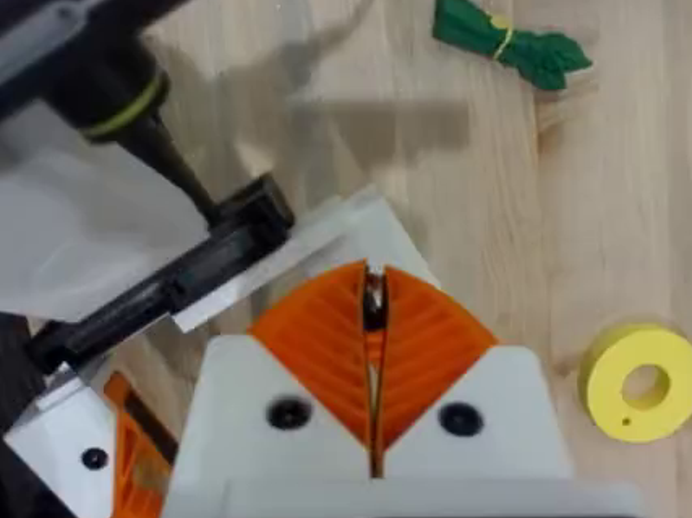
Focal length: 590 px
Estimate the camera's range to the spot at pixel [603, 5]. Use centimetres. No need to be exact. 38 cm.
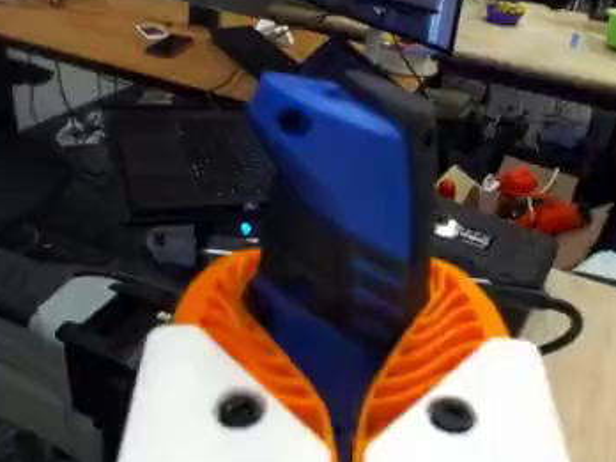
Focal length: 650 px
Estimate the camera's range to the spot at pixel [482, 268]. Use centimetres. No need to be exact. 73 cm.
